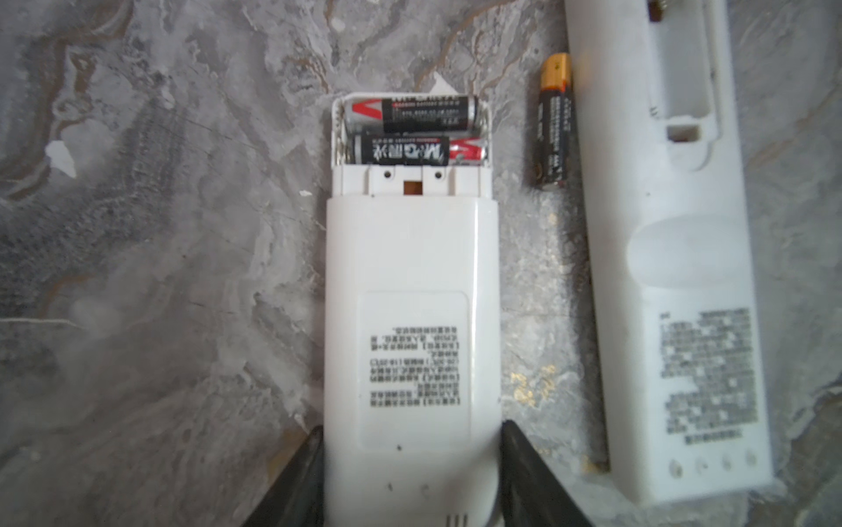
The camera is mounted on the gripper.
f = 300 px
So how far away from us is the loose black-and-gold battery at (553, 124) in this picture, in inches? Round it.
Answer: about 4 inches
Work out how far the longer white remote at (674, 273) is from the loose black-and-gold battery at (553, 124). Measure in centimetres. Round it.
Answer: about 6 centimetres
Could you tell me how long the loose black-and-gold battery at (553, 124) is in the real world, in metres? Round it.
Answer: about 0.04 metres
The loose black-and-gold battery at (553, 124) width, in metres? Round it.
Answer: about 0.01 metres
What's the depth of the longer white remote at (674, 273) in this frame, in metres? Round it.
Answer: about 0.09 metres
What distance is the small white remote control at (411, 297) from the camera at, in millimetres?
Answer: about 86 millimetres
